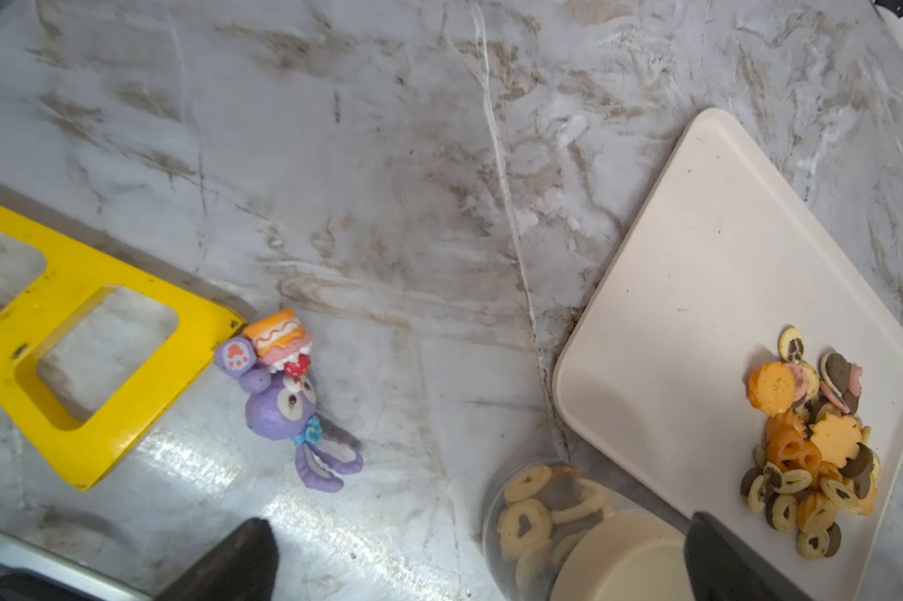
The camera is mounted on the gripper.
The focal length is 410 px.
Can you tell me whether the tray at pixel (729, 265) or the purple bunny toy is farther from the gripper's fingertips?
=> The tray.
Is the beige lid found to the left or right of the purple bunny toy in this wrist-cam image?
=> Right.
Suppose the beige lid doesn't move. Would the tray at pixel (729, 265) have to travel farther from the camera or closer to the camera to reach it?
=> Closer.
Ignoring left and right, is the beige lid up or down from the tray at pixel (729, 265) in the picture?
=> Down.
